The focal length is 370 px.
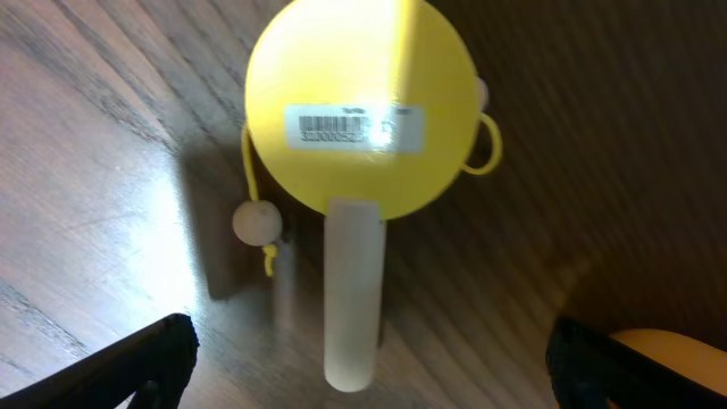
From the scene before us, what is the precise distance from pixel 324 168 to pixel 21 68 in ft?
0.234

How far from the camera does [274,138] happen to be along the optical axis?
0.264ft

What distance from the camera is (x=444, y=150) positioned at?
0.256ft

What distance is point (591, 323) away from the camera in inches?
4.77

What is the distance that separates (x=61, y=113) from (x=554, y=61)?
0.390ft

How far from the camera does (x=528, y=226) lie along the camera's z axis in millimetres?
106

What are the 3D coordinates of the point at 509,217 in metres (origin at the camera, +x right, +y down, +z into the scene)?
(0.041, 0.004, 0.105)

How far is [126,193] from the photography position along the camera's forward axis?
9.3cm

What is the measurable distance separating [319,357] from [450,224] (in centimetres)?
5.9

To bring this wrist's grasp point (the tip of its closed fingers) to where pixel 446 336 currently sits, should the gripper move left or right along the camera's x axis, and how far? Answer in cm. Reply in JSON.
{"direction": "right", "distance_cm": 2.7}

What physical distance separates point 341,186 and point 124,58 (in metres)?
0.057

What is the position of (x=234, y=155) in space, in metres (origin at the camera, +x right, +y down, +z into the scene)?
(-0.033, -0.012, 0.092)

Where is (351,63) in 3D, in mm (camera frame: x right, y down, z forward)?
(-3, -28, 73)

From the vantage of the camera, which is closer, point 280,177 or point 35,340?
point 280,177

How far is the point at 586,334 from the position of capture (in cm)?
8.0

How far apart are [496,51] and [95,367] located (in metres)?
0.107

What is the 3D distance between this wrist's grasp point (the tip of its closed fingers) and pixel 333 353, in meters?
0.014

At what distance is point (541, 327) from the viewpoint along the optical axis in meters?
0.120

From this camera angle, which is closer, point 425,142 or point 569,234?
point 425,142

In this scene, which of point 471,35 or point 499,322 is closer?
point 471,35

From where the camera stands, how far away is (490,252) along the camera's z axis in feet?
0.355

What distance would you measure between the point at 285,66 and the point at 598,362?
8.8 cm

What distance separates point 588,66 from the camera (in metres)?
0.091

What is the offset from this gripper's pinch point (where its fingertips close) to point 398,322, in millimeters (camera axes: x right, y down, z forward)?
(11, 3, 19)

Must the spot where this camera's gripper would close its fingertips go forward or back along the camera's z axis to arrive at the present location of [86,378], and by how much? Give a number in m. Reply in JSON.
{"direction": "back", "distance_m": 0.033}
